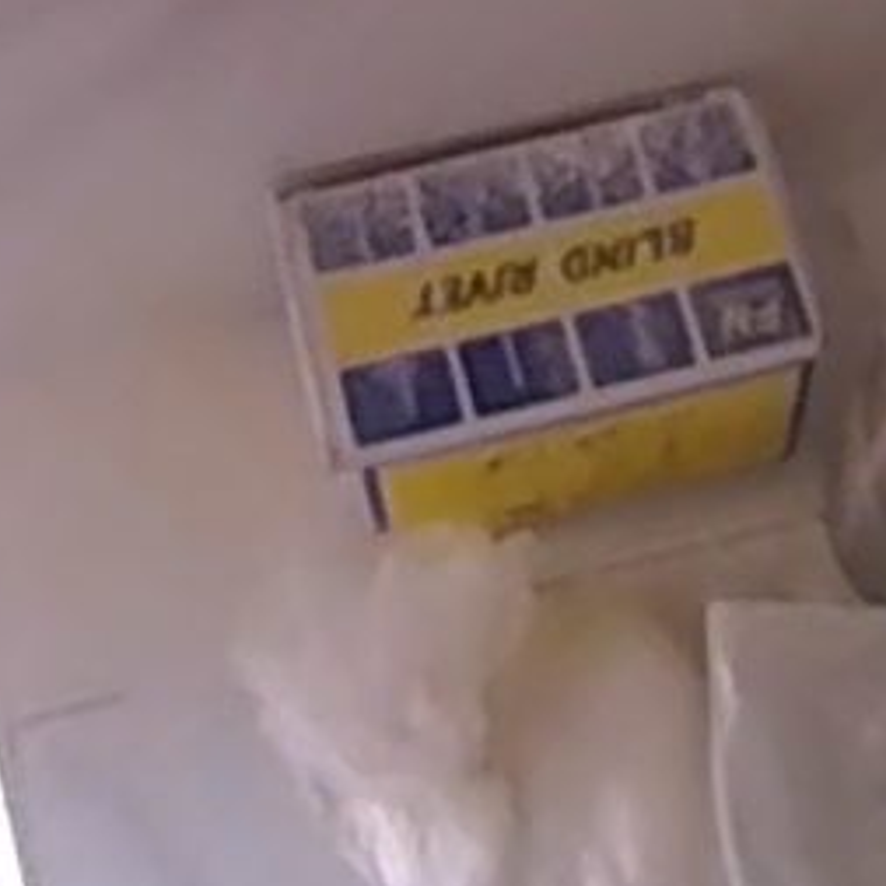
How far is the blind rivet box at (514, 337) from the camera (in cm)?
68.8
